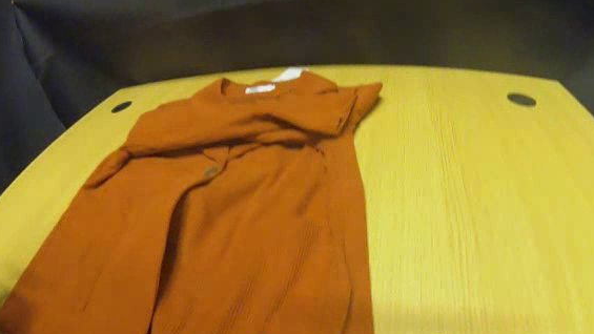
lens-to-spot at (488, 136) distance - 0.415m
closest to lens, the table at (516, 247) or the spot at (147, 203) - The table at (516, 247)
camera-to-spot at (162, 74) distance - 0.779m
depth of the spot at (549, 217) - 0.274m
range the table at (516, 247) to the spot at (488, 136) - 0.220m
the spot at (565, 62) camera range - 0.523m
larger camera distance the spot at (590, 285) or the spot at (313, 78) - The spot at (313, 78)
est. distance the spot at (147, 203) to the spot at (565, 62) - 0.816m
